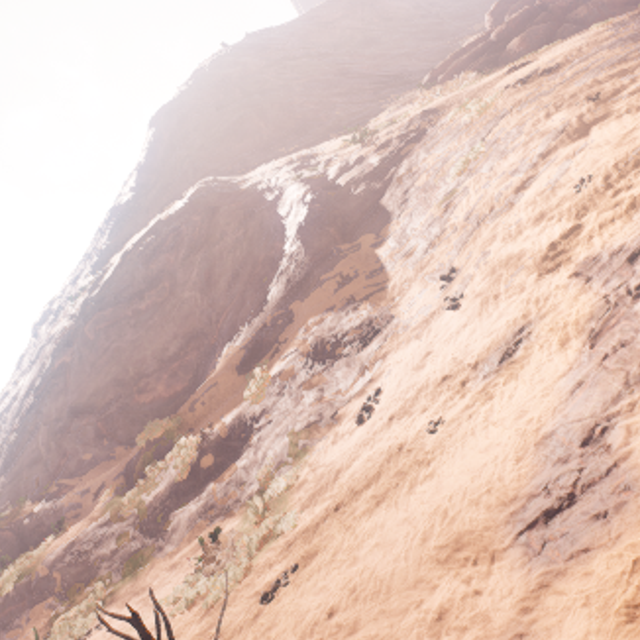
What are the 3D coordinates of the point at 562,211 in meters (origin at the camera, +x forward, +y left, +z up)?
(11.71, -4.43, 2.09)

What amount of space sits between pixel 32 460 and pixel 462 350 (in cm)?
2007

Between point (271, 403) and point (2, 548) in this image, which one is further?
point (2, 548)

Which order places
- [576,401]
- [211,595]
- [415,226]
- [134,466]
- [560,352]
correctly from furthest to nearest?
[134,466] > [415,226] > [211,595] > [560,352] > [576,401]

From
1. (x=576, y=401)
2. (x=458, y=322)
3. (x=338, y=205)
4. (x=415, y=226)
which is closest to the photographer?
(x=576, y=401)

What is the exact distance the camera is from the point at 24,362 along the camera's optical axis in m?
46.5

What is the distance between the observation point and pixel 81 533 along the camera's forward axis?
18474 mm

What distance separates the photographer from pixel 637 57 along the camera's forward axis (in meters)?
14.7

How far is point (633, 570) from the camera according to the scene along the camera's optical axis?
522 cm

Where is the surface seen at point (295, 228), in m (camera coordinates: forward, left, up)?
(21.88, 0.92, 3.33)

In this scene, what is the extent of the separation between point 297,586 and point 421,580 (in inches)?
108

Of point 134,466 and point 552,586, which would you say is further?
point 134,466

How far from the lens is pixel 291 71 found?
41178 millimetres

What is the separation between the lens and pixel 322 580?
900 cm

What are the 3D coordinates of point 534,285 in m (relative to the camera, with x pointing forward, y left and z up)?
(10.75, -3.53, 0.67)

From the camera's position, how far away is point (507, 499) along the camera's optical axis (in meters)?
7.25

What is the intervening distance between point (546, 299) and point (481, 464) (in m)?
3.20

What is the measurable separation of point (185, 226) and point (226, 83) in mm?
20034

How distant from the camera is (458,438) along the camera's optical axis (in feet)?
30.3

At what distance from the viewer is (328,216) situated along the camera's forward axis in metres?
21.2

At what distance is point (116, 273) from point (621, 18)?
22.1 metres

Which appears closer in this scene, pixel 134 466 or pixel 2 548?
pixel 134 466

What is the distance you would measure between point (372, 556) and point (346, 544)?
2.97 feet
